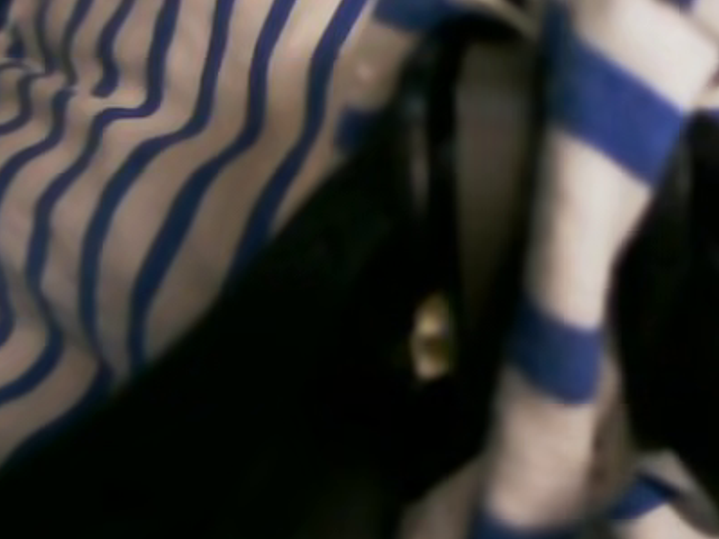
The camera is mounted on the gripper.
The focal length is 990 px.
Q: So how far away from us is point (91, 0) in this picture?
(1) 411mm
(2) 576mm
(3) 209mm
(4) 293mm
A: 4
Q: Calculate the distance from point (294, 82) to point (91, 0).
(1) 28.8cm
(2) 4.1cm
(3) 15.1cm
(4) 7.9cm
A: 4
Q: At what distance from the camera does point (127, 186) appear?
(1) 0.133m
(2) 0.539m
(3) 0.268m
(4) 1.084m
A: 3
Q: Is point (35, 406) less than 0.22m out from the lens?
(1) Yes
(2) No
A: 2
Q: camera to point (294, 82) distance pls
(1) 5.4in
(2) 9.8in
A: 2
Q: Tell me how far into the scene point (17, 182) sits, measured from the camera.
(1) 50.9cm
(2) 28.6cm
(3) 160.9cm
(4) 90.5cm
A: 2
